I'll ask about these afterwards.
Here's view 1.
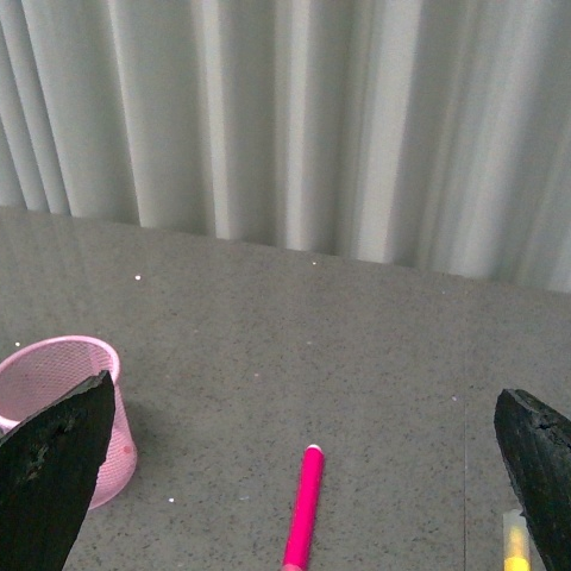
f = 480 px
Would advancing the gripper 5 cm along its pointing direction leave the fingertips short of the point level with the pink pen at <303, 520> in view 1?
yep
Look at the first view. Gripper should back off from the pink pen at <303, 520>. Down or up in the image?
up
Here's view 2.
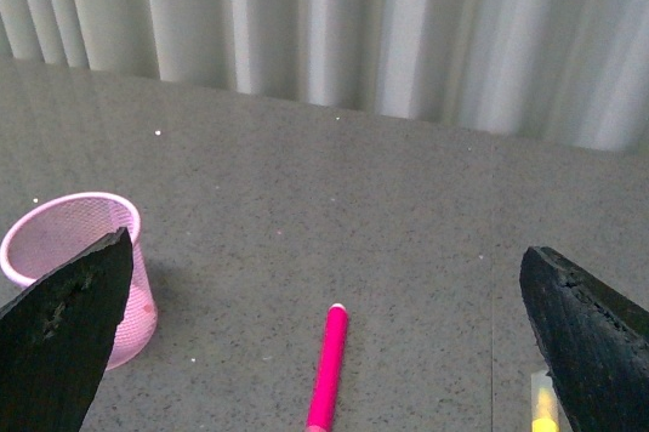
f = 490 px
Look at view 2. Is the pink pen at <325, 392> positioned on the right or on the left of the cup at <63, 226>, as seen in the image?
right
